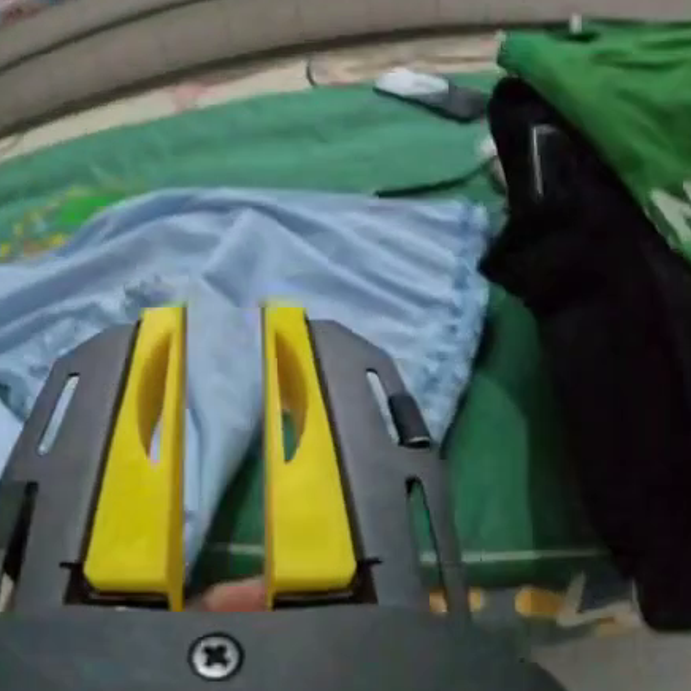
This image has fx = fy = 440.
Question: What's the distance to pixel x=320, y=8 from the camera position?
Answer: 129cm

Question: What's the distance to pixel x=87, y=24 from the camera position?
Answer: 116cm

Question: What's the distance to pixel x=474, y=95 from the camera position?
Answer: 74cm

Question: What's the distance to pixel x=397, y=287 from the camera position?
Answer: 45cm

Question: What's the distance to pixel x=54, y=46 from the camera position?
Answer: 119cm

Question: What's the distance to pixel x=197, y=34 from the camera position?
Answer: 130cm

